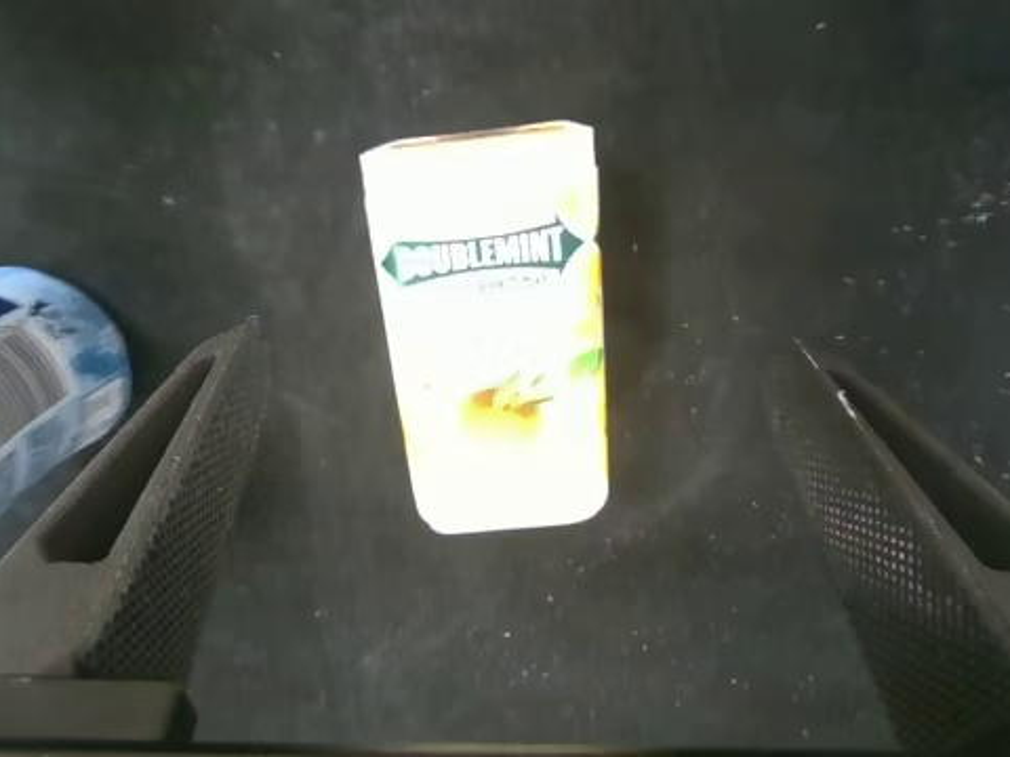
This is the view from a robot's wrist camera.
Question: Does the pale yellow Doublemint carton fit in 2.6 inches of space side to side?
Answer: yes

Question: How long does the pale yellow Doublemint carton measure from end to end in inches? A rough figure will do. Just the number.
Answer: 3

